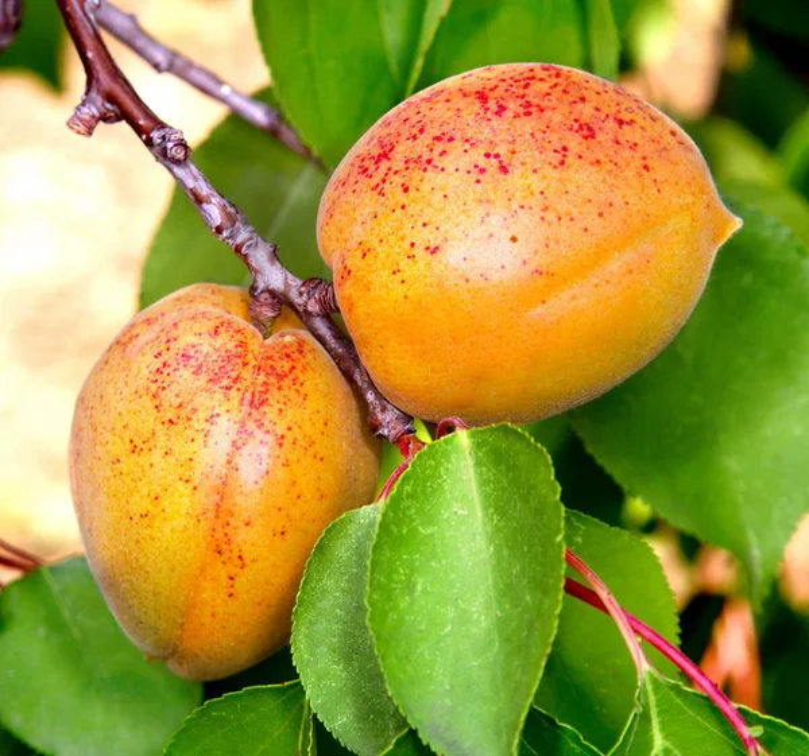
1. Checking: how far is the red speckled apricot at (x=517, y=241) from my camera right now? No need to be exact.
0.18m
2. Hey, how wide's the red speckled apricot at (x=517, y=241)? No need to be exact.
0.05m
